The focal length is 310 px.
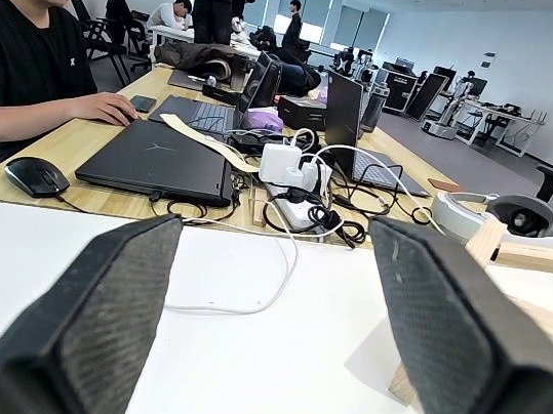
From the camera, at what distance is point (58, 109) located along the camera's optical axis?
775 mm

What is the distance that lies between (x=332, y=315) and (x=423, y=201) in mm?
570

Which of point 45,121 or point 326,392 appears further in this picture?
point 45,121

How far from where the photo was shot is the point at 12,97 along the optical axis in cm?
78.4

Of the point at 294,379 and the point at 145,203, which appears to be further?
the point at 145,203

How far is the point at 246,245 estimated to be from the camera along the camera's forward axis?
0.50 meters

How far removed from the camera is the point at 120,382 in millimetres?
66

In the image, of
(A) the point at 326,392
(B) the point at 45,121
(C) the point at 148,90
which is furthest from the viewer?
(C) the point at 148,90

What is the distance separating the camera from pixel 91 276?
0.06 meters

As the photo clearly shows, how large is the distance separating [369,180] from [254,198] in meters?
0.38

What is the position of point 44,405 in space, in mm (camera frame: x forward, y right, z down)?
(49, -38, 32)

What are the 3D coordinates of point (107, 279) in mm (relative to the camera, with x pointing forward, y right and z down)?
(62, -34, 14)

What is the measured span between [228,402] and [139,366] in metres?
0.26

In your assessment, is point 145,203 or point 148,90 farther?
point 148,90

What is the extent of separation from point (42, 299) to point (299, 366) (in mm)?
326

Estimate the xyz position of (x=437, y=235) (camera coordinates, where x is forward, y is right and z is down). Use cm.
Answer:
(7.4, 3.8, 0.7)

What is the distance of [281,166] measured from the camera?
2.083 feet

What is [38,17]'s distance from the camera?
2.650ft

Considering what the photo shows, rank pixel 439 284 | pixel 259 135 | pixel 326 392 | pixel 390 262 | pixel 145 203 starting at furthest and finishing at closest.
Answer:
pixel 259 135 > pixel 145 203 > pixel 326 392 > pixel 390 262 > pixel 439 284

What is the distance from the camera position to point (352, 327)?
400 mm

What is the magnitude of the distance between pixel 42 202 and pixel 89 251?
51.8cm

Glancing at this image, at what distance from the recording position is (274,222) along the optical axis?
1.900ft

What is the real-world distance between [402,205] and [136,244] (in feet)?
2.64
